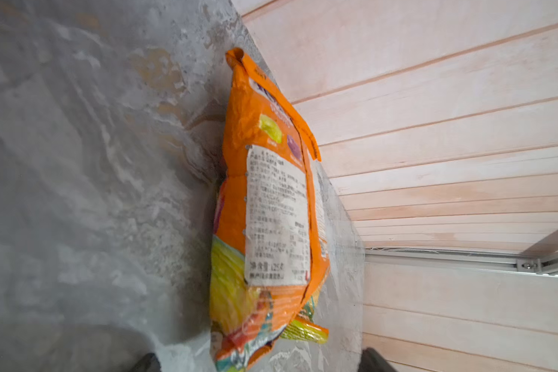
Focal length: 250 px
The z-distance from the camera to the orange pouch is 115 mm.
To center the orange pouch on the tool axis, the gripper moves 4 mm to the right and 21 mm up.
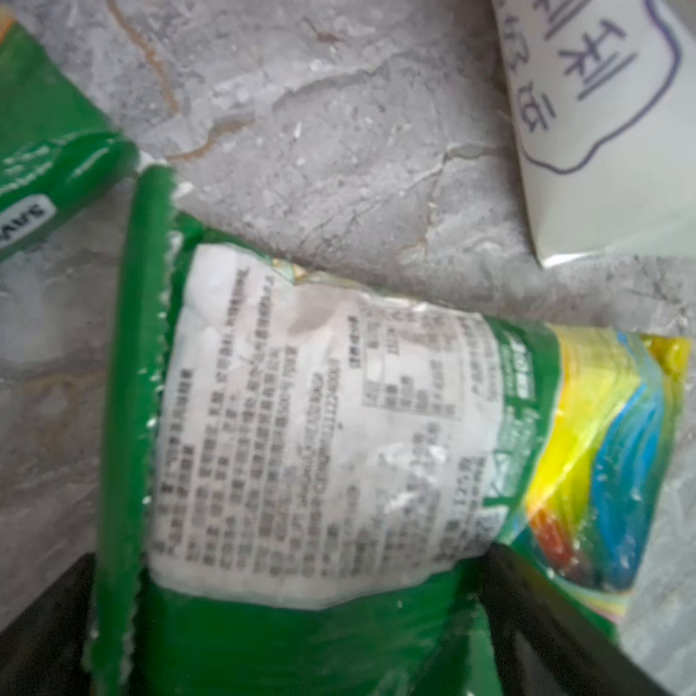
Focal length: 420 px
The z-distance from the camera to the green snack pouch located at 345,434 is 73 mm.
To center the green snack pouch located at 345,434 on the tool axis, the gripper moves 8 mm to the right and 40 mm up.
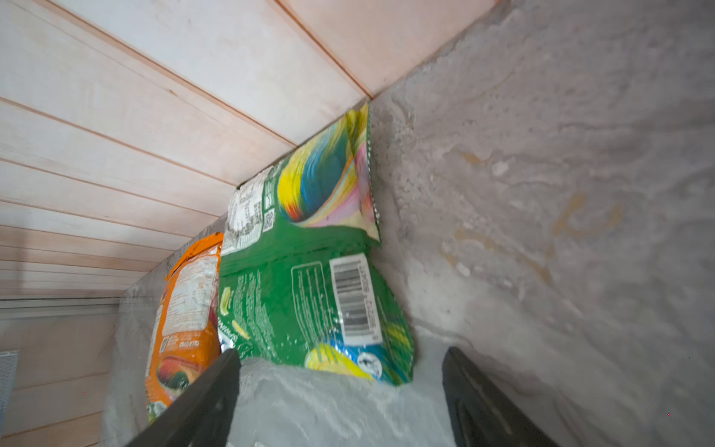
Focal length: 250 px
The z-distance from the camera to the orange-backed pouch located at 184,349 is 203 mm.
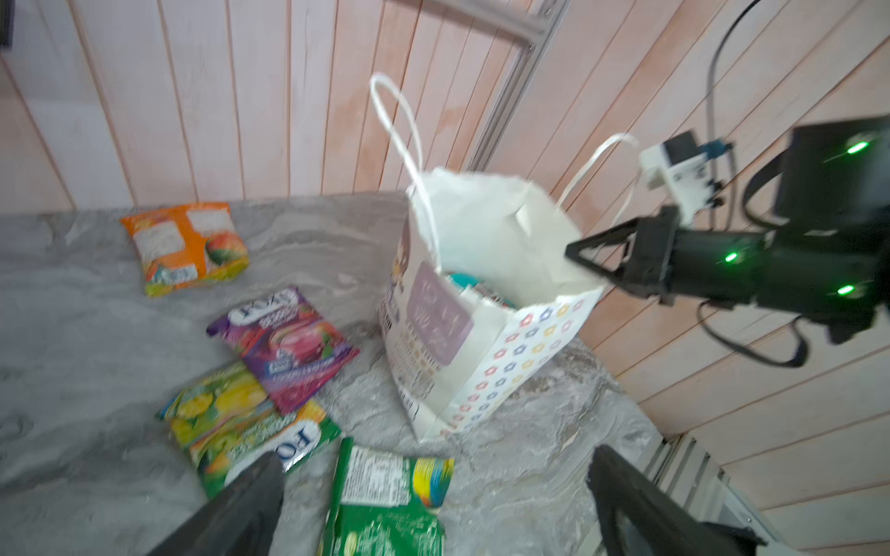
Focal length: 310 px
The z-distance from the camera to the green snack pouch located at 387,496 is 333 mm.
